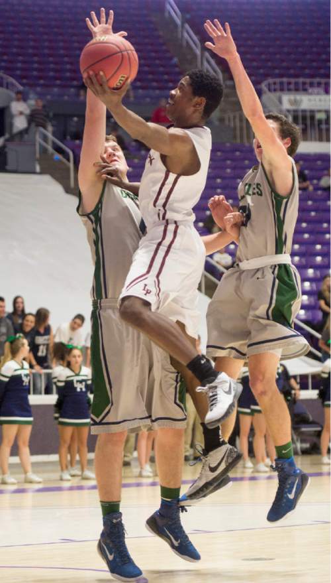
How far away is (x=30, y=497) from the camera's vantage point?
9.18m

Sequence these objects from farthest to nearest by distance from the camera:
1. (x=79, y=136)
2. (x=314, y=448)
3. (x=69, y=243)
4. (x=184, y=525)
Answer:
(x=79, y=136)
(x=69, y=243)
(x=314, y=448)
(x=184, y=525)

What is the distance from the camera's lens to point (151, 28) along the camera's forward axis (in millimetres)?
24672

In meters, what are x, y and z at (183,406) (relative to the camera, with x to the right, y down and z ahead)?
(0.09, 0.61, 4.97)

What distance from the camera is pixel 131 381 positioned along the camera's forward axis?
480 cm

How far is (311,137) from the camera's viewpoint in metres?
21.8

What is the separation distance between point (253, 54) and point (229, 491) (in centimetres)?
1669

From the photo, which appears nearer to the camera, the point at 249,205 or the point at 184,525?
the point at 249,205

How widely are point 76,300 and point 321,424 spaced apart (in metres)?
4.56

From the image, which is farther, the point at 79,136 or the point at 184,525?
the point at 79,136

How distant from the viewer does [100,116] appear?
490 cm

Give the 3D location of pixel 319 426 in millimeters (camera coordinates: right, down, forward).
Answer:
(2286, 2006, 13977)

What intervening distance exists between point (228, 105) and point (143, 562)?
18.9 m

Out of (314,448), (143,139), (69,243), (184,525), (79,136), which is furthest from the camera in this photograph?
(79,136)

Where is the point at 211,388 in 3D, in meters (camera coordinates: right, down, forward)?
(0.21, 0.45, 4.36)

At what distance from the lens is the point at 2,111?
20.4 m

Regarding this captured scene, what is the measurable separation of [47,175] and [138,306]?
1561 centimetres

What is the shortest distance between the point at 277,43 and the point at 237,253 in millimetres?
20472

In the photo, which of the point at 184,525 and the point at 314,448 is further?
the point at 314,448

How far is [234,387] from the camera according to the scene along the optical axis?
4402 millimetres

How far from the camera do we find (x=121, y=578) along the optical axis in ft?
15.0

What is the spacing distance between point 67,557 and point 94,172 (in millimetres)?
2227

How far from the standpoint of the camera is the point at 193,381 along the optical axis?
4699 mm
